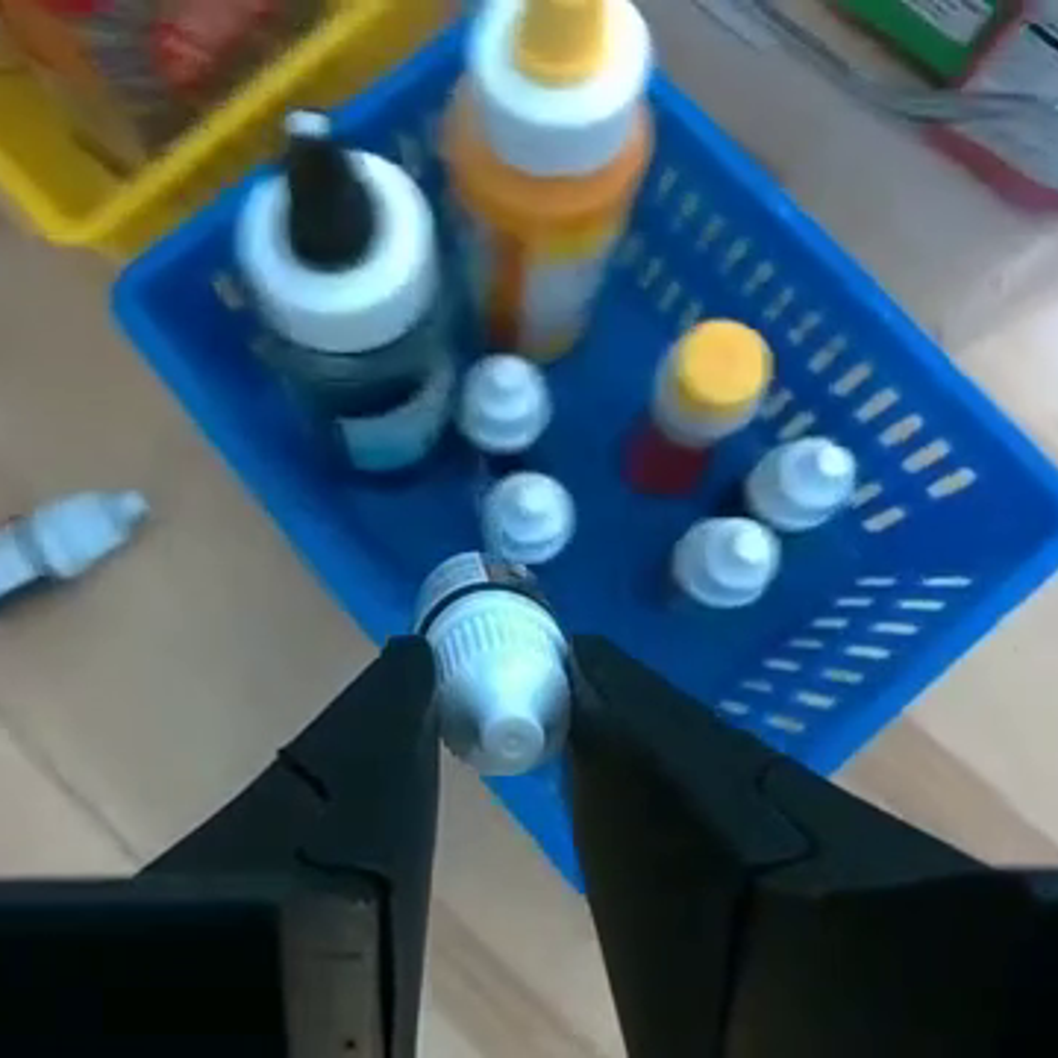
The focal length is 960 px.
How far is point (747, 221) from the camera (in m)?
0.19
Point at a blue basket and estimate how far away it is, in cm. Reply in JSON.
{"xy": [906, 577], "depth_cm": 19.8}
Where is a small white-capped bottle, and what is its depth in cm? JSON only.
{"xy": [51, 545], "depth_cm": 21.4}
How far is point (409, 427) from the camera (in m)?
0.18
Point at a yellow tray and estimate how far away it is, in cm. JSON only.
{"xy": [24, 119], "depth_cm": 24.7}
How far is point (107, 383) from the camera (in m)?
0.24
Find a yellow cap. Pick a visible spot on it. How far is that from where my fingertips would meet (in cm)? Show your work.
Where the fingertips would meet: pixel (519, 690), depth ≈ 10.9 cm
Yellow cap: pixel (553, 63), depth ≈ 13.8 cm
Ahead = object depth − fingertip depth = 13.8 − 10.9 = 2.9 cm
Right of the fingertips ≈ 0.8 cm
Down from the fingertips ≈ -8.6 cm
Total distance = √(ahead² + right² + down²) = √(2.9² + 0.8² + (-8.6)²) = 9.1 cm
